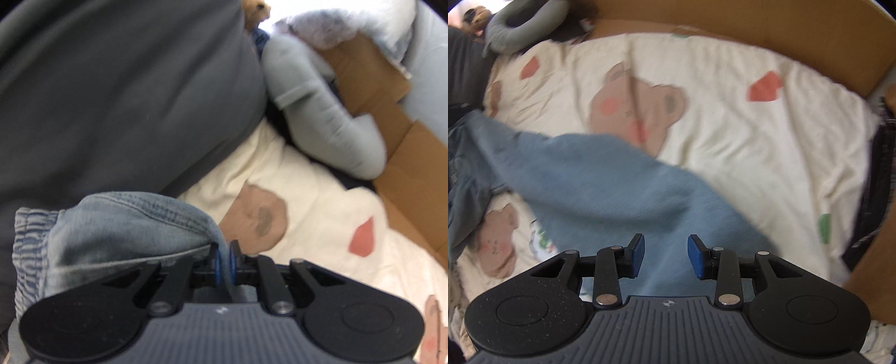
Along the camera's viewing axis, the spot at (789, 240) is 227 millimeters out.
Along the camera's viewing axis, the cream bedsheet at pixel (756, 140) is 270 millimeters out.
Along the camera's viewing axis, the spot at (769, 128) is 268 millimeters out.
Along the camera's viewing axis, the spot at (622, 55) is 363 millimeters out.
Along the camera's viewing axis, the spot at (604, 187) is 294 millimeters out.
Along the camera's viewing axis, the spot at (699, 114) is 298 millimeters out.
